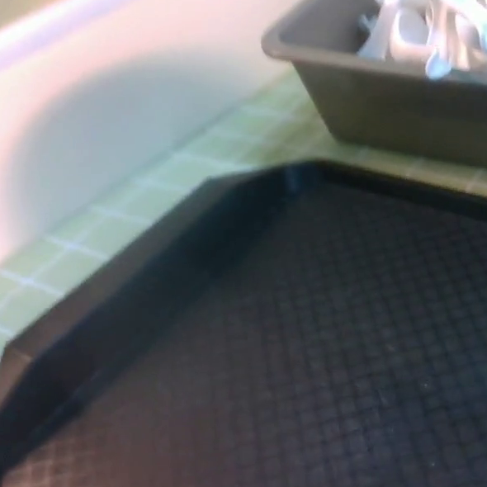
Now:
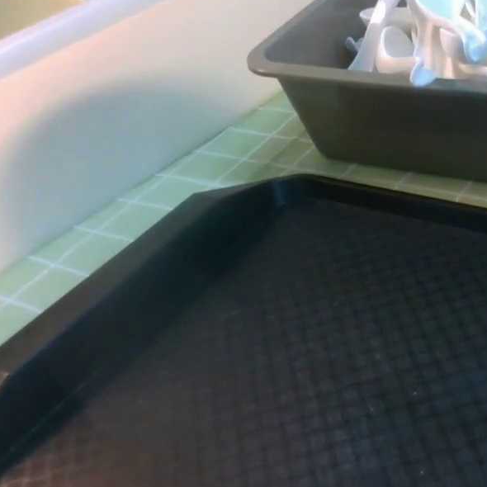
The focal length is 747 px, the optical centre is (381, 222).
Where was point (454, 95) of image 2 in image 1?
[468, 88]
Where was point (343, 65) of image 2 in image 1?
[356, 47]
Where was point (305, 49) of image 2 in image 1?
[318, 30]
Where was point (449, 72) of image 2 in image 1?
[463, 61]
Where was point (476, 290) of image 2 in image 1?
[486, 282]
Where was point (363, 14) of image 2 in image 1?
out of view
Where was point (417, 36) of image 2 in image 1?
[431, 19]
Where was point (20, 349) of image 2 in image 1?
[42, 334]
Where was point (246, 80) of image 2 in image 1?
[259, 59]
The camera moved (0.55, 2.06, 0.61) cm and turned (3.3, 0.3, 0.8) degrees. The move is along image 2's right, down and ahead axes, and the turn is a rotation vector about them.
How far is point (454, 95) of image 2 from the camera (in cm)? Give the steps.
Same point in image 1: (468, 88)
Lens distortion: small
Corrected for the turn = (468, 88) rotated by (-3.3, -0.3, -0.8) degrees = (462, 131)
Parallax in y = 131 − 95 = 36 px
Pixels from centre = 131 − 222 = -91 px
Depth = (focal length × move down − pixels from centre × move ahead) ÷ parallax = (747 × 2.06 − (-91) × 0.61) ÷ 36 = (1538.82 − (-55.51)) ÷ 36 = 1594.33 ÷ 36 = 44.3 cm
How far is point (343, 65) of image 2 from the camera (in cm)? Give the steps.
Same point in image 1: (356, 47)
Lens distortion: small
Corrected for the turn = (356, 47) rotated by (-3.3, -0.3, -0.8) degrees = (350, 92)
Parallax in y = 92 − 65 = 27 px
Pixels from centre = 92 − 222 = -130 px
Depth = (focal length × move down − pixels from centre × move ahead) ÷ parallax = (747 × 2.06 − (-130) × 0.61) ÷ 27 = (1538.82 − (-79.3)) ÷ 27 = 1618.12 ÷ 27 = 59.9 cm
